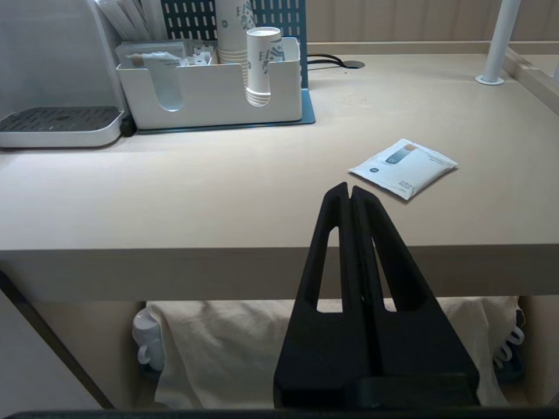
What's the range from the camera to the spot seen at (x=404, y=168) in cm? The spot seen at (x=404, y=168) sits about 51 cm away.
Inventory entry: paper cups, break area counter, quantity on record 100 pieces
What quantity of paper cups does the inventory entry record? 100 pieces
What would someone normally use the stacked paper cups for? Drinking beverages
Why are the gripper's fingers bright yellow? They aren't yellow; they're black.
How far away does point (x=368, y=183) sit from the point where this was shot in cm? It's about 50 cm away.
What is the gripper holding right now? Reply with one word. Nothing
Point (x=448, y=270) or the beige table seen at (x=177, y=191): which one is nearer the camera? Going with point (x=448, y=270).
